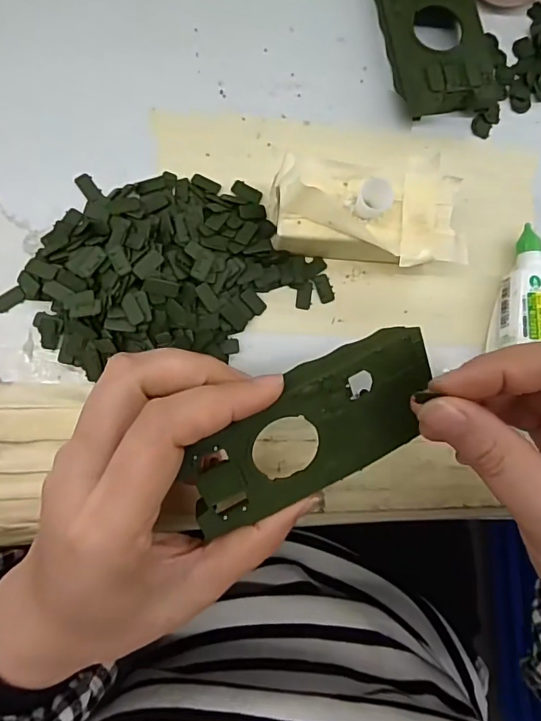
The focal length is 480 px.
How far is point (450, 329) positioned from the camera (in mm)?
240

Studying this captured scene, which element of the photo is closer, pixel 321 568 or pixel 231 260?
pixel 231 260

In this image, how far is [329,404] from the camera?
0.18 m

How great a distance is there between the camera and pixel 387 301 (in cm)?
23.9

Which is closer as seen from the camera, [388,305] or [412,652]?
[388,305]

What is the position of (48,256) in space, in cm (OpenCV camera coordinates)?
(-10.1, -4.8, 22.1)

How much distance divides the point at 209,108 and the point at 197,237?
2.88 inches

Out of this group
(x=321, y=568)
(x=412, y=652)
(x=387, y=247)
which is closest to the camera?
(x=387, y=247)

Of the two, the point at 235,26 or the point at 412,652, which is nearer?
the point at 235,26

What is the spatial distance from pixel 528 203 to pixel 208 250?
0.17 metres

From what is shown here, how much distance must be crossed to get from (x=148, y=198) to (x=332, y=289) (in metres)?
0.10

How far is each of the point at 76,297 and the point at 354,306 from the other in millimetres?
130

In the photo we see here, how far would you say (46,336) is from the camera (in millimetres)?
223

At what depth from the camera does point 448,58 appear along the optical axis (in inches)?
8.93

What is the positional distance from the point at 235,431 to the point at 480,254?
161mm

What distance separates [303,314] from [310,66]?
131mm

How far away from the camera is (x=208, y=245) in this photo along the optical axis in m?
0.22

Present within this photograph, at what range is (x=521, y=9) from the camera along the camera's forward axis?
0.25 m

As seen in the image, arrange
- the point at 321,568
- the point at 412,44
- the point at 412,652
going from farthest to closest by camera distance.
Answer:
1. the point at 321,568
2. the point at 412,652
3. the point at 412,44

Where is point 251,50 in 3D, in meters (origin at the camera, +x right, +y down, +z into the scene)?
(-0.010, -0.161, 0.240)

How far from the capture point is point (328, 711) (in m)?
0.23

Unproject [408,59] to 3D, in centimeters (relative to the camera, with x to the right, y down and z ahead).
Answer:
(6.9, -15.0, 22.8)

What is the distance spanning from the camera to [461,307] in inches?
9.46
